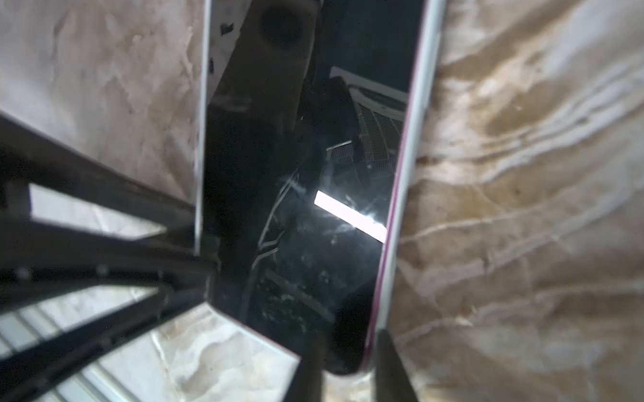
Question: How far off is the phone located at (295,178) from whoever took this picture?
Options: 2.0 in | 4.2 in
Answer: 4.2 in

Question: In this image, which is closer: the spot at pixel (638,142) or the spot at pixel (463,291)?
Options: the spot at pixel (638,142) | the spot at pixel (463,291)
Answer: the spot at pixel (638,142)

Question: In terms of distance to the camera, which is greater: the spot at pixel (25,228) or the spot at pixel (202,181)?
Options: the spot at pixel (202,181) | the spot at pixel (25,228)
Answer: the spot at pixel (202,181)

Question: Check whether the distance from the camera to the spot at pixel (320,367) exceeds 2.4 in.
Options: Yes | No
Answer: Yes

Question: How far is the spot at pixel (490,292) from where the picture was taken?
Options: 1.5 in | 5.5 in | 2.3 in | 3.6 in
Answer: 3.6 in

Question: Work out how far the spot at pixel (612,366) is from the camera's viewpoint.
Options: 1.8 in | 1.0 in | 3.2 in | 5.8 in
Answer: 3.2 in

